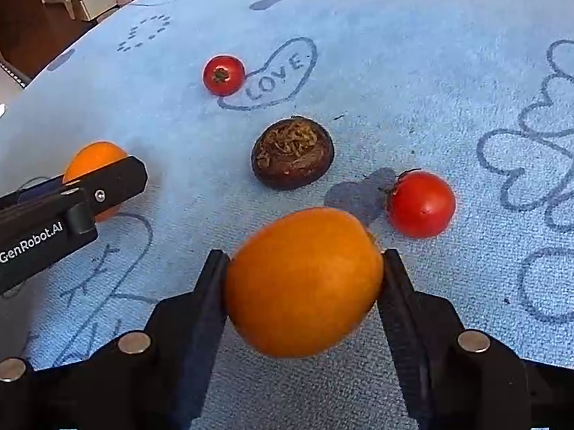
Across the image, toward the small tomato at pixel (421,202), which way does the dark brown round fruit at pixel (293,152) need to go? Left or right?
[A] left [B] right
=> B
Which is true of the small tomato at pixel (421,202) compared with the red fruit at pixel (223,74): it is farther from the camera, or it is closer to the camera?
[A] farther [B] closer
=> B
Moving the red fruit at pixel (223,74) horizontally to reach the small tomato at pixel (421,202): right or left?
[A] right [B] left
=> A
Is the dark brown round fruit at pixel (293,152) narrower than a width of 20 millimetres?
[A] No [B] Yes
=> A
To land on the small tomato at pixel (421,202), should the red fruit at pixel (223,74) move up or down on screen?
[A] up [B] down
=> B
